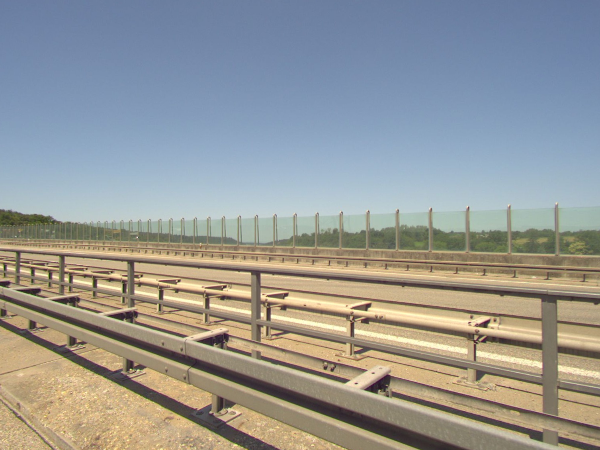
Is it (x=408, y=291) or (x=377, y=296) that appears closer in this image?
(x=377, y=296)

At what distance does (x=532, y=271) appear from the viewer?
64.3ft

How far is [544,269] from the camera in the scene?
19313mm

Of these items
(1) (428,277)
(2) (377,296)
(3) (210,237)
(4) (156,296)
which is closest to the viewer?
(4) (156,296)

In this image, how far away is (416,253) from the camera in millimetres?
24057

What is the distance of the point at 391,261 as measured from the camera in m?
23.6

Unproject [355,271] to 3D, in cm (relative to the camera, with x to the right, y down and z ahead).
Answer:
(333, 276, 2452)

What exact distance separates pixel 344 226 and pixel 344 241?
98 centimetres

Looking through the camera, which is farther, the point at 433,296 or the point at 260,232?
the point at 260,232

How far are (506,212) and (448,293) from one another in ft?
33.8

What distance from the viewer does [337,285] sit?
15.4m

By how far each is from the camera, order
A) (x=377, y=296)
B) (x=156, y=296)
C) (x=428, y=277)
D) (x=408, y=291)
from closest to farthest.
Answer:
1. (x=156, y=296)
2. (x=377, y=296)
3. (x=408, y=291)
4. (x=428, y=277)

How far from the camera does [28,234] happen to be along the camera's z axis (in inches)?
2540

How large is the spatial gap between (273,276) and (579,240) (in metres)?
14.4

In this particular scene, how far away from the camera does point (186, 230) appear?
37.7m

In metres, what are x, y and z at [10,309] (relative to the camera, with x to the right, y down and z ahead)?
(-5.43, 1.53, 7.00)

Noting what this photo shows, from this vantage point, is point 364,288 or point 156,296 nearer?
point 156,296

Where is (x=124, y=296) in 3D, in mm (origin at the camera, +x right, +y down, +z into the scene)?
(-4363, 1739, 9556)

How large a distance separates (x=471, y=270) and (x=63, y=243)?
178ft

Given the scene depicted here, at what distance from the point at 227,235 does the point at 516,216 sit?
22.0 m

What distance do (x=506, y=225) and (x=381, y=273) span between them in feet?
22.3

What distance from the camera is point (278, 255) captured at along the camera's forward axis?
30.3m

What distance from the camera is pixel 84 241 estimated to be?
51.1 metres
